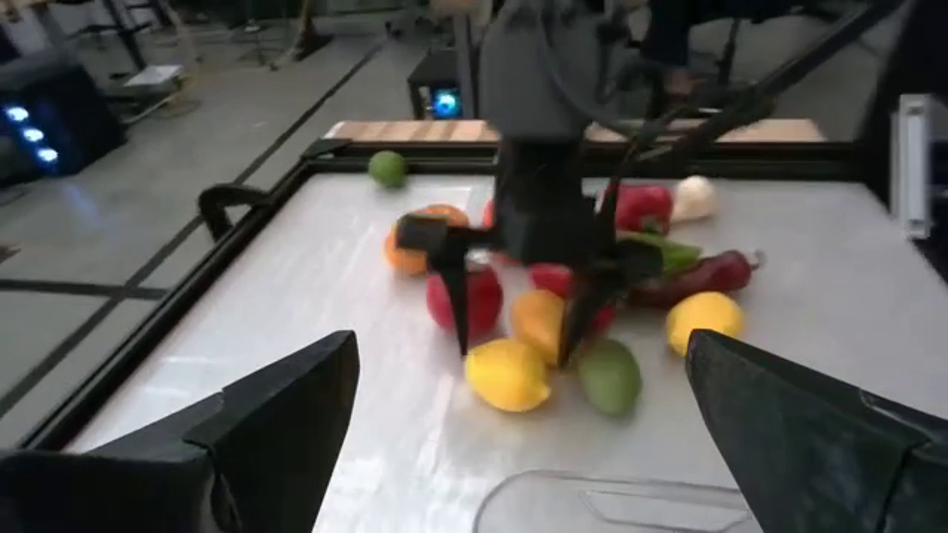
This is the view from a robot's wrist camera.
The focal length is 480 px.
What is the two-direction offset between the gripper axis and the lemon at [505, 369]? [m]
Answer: right by 0.009 m, down by 0.131 m
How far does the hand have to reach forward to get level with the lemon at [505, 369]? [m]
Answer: roughly 0.207 m
